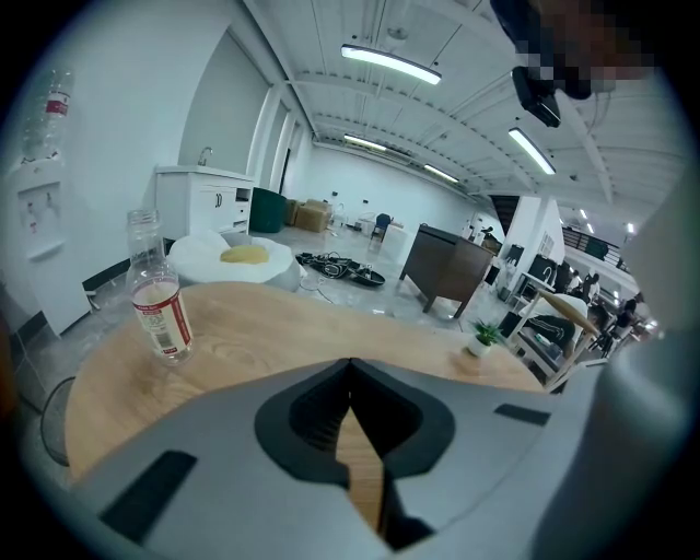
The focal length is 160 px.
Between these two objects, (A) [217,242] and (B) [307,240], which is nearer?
(A) [217,242]

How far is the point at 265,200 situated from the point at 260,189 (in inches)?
6.97

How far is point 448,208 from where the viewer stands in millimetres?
4671

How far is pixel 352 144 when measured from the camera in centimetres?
414.2

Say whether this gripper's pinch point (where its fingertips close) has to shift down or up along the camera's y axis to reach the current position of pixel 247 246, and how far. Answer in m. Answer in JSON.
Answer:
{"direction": "up", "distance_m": 0.290}

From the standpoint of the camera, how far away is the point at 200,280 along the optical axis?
0.654 meters

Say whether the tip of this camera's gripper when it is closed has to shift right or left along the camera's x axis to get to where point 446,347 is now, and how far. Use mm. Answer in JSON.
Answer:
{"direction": "right", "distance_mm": 236}

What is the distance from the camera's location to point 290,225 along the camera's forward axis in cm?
338.1

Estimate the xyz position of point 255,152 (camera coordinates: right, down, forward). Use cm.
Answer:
(-150.2, -208.3, 210.0)

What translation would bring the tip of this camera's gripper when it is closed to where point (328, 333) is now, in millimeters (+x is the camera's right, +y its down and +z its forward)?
(-43, 53, 200)

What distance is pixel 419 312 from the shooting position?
1.429 m

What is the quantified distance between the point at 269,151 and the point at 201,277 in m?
3.170

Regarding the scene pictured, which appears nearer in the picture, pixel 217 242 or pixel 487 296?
pixel 217 242

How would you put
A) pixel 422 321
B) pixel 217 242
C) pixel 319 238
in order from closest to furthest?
pixel 217 242 → pixel 422 321 → pixel 319 238

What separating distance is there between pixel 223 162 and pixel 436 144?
4.402 meters

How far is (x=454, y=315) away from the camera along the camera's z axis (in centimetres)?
151.4

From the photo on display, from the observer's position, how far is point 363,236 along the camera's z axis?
4556mm

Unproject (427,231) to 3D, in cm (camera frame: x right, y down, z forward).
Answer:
(88.4, -52.1, 166.0)

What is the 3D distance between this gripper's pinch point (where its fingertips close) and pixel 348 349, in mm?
190

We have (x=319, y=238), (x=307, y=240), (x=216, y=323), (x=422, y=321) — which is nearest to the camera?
(x=216, y=323)

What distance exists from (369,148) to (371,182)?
3.430ft

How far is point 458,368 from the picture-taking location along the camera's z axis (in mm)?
289

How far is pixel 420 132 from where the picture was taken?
9.073 feet

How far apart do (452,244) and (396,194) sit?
13.904 feet

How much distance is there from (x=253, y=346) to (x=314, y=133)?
593.0 centimetres

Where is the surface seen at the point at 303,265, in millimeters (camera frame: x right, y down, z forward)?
(-446, -139, 1664)

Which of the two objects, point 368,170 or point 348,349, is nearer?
point 348,349
